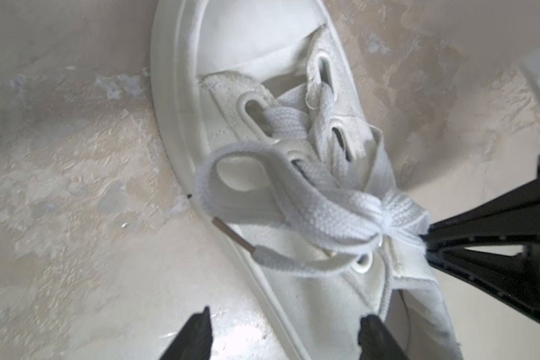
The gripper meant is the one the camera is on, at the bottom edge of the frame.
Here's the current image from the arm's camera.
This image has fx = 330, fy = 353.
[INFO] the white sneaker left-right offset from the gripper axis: Left 2.3 centimetres
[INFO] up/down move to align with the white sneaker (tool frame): Up 5.4 centimetres
